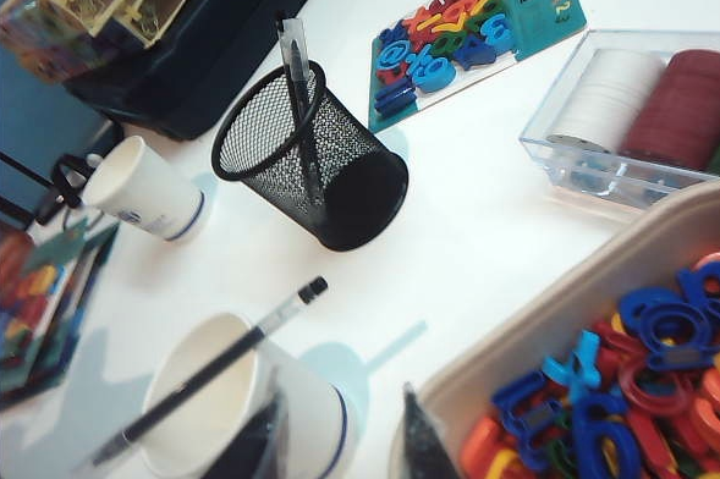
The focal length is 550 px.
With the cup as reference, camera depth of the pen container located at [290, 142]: closer.
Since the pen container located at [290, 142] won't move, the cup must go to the right in the image to meet it.
